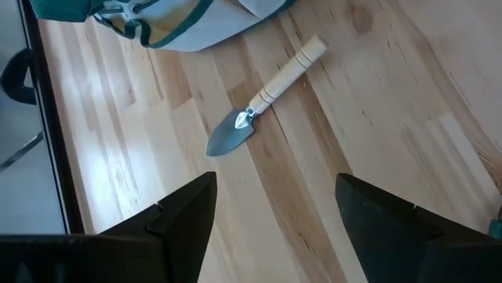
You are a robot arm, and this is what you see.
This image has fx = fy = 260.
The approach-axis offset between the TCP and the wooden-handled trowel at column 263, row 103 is 159mm.
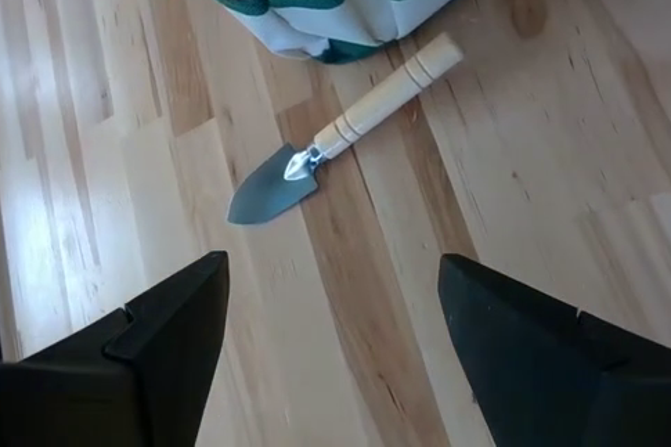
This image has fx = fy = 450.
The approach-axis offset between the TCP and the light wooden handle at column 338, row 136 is 158mm.
